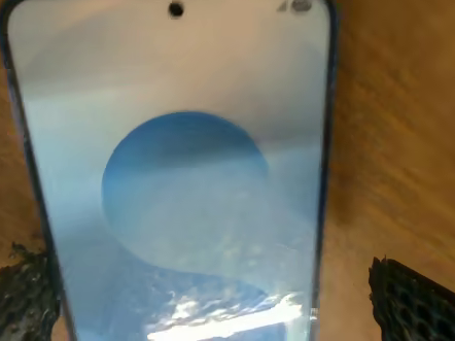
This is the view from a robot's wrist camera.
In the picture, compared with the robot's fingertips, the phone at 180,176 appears higher.
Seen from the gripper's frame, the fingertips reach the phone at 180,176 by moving 1.0 cm left, 2.9 cm up and 0.5 cm forward.
